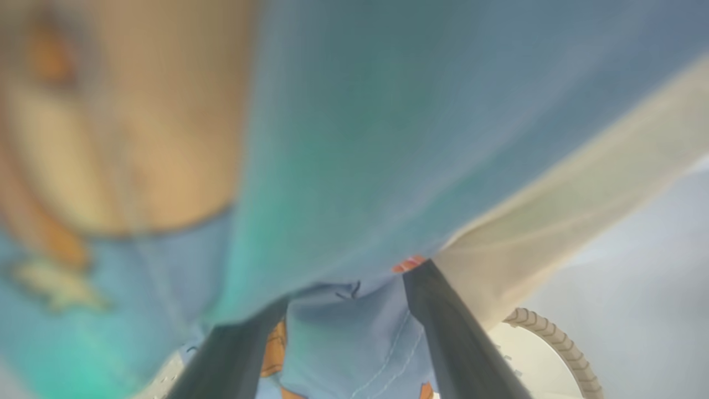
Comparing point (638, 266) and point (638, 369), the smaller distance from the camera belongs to point (638, 369).
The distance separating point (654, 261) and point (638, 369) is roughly one hundred sixty-seven millimetres.
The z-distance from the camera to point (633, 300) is three hundred forty-seven millimetres.
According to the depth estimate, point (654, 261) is three hundred seventy-six millimetres from the camera.
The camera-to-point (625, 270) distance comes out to three hundred sixty-two millimetres.
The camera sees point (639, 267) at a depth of three hundred sixty-seven millimetres.
